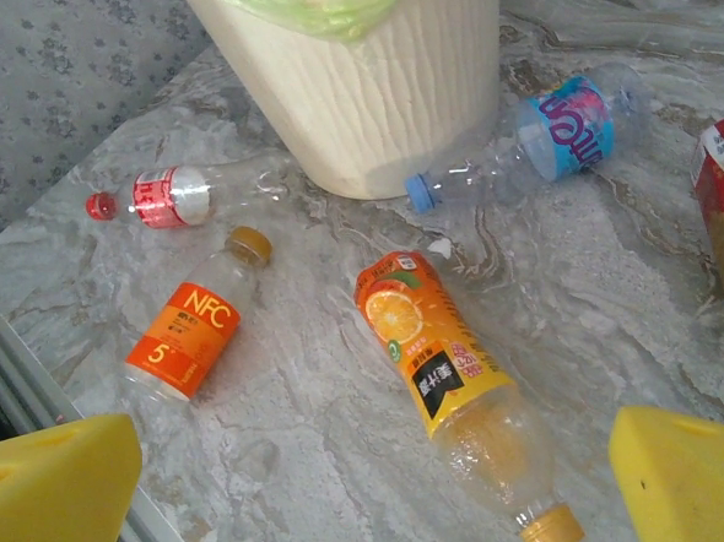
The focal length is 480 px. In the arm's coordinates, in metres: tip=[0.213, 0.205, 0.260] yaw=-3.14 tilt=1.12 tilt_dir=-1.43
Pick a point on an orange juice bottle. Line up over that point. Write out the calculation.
Orange juice bottle: at (486, 431)
Spot straight below the gripper: below the image
Offset right in the image ≈ 0.011 m
Offset up in the image ≈ 0.054 m
Image right, in the arm's axes = (cos(yaw), sin(yaw)) = (cos(-3.14), sin(-3.14)) = (-1.000, -0.002)
Image up, in the arm's axes = (-sin(yaw), cos(yaw)) = (0.002, -1.000)
Move = offset right * image right + offset up * image up = 0.011 * (-1.000, -0.002) + 0.054 * (0.002, -1.000) = (-0.011, -0.054) m
Goal = tip + move = (0.213, 0.205) + (-0.011, -0.054) = (0.202, 0.151) m
Length of the move = sqrt((-0.011)^2 + (-0.054)^2) = 0.055 m
Already lined up (within 0.02 m)? 0.055 >= 0.02, so no
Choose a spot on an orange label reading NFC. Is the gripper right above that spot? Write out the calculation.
Orange label reading NFC: at (181, 345)
Spot straight below the gripper: below the image
Offset right in the image ≈ -0.201 m
Offset up in the image ≈ 0.136 m
Image right, in the arm's axes = (cos(yaw), sin(yaw)) = (cos(-3.14), sin(-3.14)) = (-1.000, -0.002)
Image up, in the arm's axes = (-sin(yaw), cos(yaw)) = (0.002, -1.000)
Move = offset right * image right + offset up * image up = -0.201 * (-1.000, -0.002) + 0.136 * (0.002, -1.000) = (0.201, -0.136) m
Goal = tip + move = (0.213, 0.205) + (0.201, -0.136) = (0.414, 0.069) m
Length of the move = sqrt(0.201^2 + (-0.136)^2) = 0.243 m
Lined up (within 0.02 m)? 0.243 >= 0.02, so no
